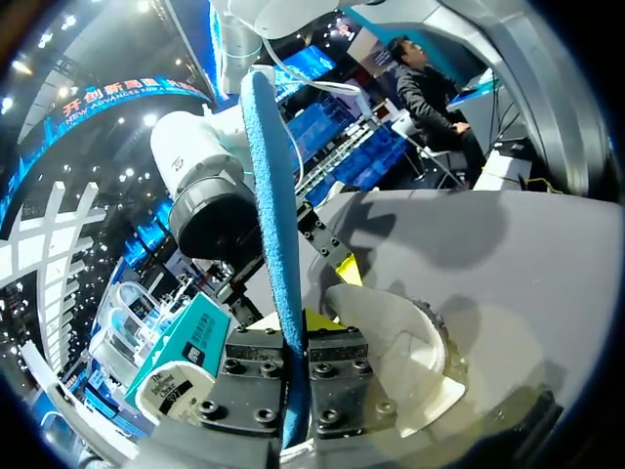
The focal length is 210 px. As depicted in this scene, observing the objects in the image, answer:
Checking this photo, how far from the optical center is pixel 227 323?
0.59 meters

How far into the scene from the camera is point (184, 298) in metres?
4.86

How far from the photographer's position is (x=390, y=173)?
2.34 metres

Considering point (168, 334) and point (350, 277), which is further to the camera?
point (168, 334)

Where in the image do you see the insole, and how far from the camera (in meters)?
(273,215), 0.069 meters

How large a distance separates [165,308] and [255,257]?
236.56 inches

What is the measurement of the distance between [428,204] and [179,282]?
21.226 ft

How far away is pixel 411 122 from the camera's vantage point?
1320mm

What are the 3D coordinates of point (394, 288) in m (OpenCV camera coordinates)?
(0.113, 0.070, 0.240)

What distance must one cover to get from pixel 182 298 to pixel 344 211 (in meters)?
5.80

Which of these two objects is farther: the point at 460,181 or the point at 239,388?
the point at 460,181

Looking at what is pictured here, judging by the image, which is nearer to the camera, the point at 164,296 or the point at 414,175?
the point at 414,175

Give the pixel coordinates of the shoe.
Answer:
(400,347)

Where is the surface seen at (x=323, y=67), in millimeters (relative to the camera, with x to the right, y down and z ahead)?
(261, -2365, 2241)

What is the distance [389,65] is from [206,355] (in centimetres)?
503.1

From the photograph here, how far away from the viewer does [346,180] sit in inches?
90.46

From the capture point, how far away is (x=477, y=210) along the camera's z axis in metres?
0.20

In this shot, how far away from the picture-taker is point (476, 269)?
157mm

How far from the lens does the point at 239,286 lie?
8.00 inches
